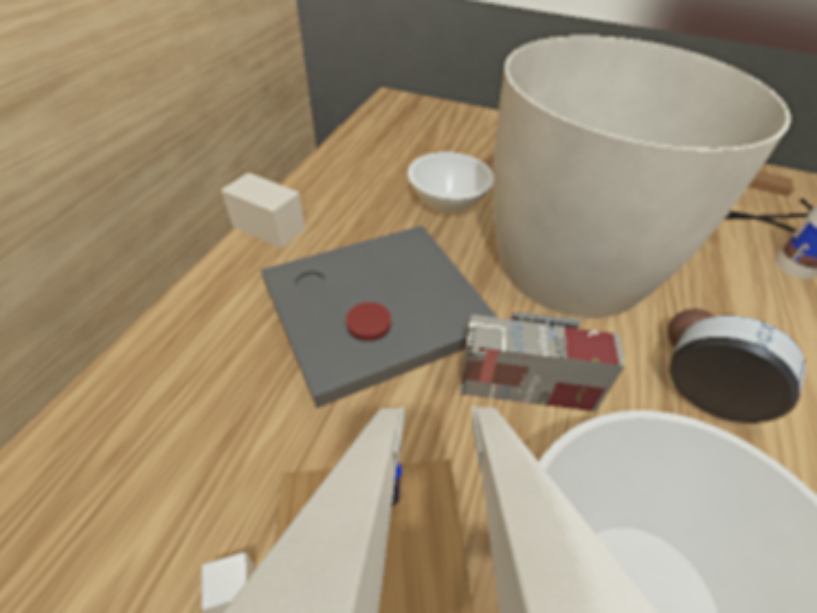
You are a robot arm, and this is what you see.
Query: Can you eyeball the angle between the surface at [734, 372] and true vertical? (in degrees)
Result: 0
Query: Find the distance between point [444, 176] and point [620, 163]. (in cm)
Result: 29.2
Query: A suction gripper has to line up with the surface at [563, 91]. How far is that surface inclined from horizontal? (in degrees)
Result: 88
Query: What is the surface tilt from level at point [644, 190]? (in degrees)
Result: 88
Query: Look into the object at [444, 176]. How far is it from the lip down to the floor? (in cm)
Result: 3.6
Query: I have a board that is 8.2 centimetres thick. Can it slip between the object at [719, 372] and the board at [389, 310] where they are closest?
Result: Yes
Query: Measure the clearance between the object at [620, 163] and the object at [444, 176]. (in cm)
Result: 2.5
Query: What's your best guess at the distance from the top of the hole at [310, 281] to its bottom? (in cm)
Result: 0.5
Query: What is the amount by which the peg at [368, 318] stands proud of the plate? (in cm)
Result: 0.9
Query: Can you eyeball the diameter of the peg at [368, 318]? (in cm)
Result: 3.9
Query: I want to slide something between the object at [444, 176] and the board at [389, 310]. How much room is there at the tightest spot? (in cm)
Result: 3.0
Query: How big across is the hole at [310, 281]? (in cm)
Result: 2.8
